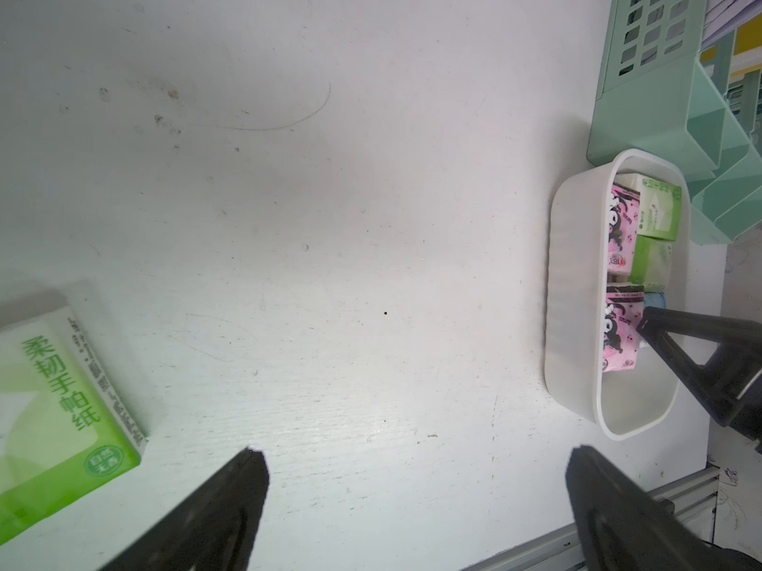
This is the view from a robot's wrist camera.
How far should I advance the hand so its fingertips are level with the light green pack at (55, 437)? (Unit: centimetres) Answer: Approximately 2.7cm
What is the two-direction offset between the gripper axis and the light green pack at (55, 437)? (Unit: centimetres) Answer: 14.9cm left; 2.4cm down
